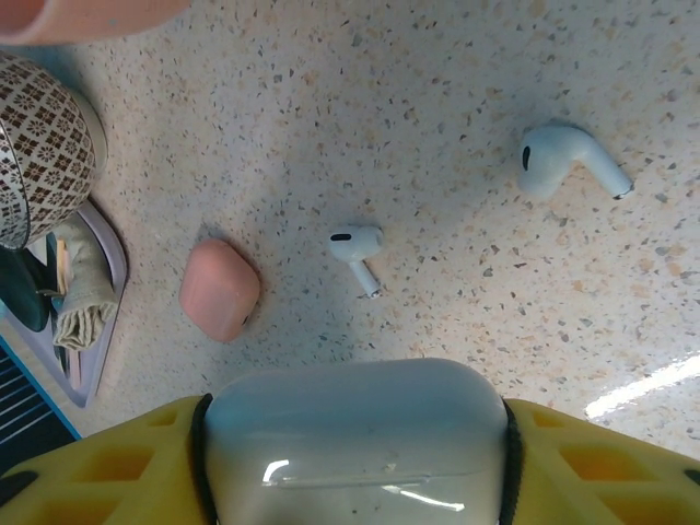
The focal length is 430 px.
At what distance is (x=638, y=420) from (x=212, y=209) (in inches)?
8.28

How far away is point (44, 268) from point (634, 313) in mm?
418

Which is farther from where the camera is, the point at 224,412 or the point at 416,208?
the point at 416,208

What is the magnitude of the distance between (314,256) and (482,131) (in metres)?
0.10

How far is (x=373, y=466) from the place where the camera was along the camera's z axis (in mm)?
71

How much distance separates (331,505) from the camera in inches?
2.86

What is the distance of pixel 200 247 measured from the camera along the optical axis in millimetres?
222

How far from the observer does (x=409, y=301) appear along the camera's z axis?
0.596 ft

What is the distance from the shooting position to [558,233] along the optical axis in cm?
13.8

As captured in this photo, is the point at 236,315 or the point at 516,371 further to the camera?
the point at 236,315

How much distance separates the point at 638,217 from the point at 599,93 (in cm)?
3.7

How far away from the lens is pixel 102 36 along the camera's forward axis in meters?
0.14

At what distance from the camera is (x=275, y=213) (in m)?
0.20

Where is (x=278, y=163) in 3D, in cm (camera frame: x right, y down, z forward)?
(-3.3, -4.6, 19.2)

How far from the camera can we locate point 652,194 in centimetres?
12.0

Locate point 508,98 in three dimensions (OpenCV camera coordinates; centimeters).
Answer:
(4.8, -5.1, 13.0)

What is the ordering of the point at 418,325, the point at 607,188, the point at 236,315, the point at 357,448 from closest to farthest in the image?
the point at 357,448 → the point at 607,188 → the point at 418,325 → the point at 236,315

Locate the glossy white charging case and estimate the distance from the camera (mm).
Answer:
(357,421), 72 mm
